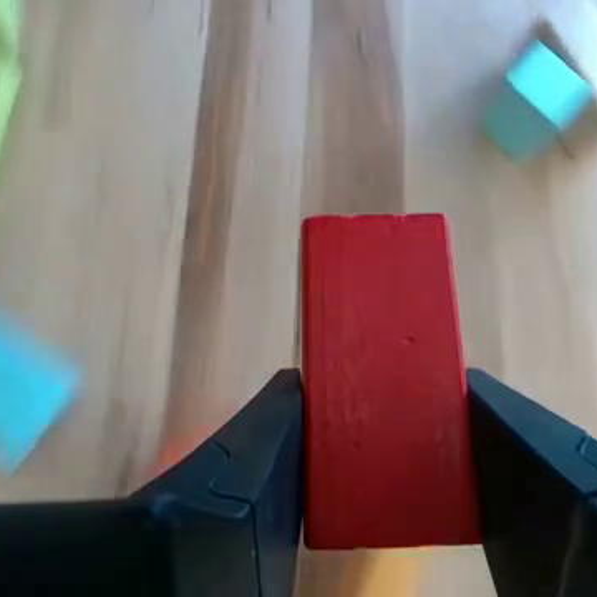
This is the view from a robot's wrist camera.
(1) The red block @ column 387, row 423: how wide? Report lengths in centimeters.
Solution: 2.8
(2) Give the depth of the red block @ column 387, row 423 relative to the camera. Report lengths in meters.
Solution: 0.089
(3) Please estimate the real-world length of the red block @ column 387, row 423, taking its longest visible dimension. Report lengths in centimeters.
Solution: 5.9
